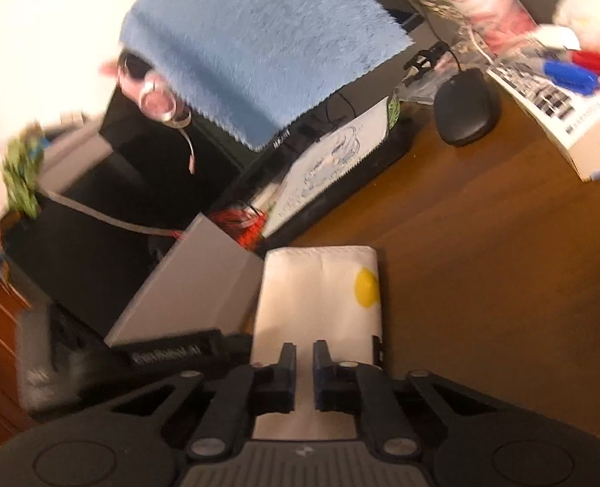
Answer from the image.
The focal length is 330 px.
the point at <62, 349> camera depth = 151 millimetres
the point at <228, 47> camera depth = 432 millimetres
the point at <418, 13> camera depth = 343 millimetres
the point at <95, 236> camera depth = 559 millimetres
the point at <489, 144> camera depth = 203 millimetres
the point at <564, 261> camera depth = 100 millimetres
